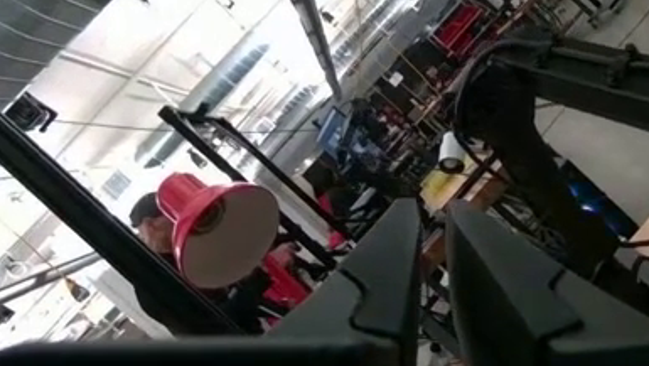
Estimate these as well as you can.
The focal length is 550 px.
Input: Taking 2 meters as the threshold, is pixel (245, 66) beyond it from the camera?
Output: Yes.
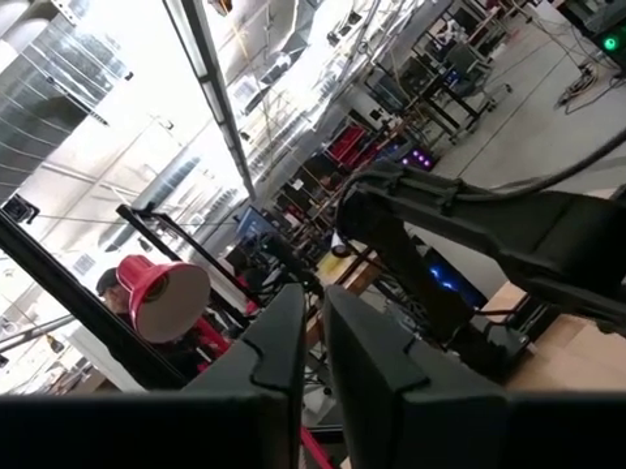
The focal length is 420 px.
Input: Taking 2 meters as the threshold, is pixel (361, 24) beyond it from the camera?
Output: Yes.
